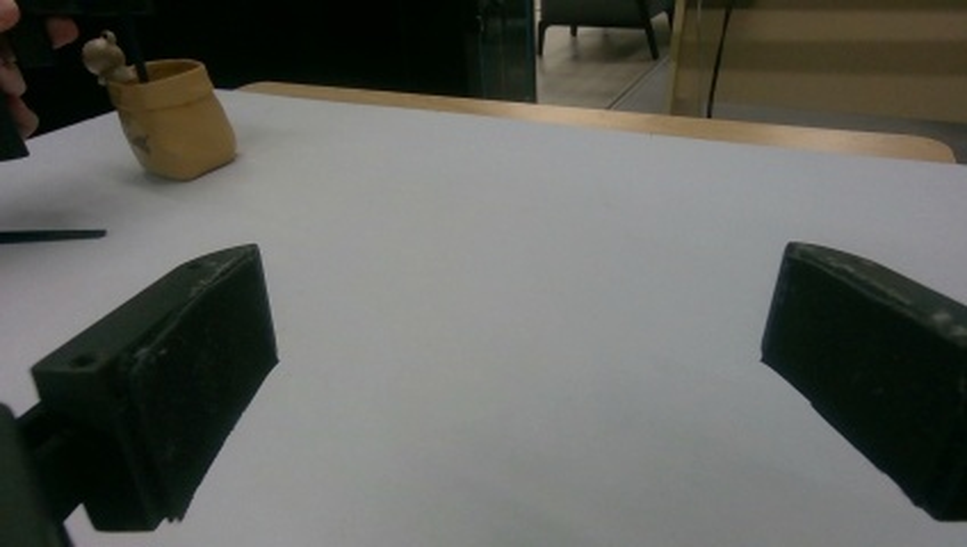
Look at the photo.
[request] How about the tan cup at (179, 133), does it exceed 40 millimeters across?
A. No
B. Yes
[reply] B
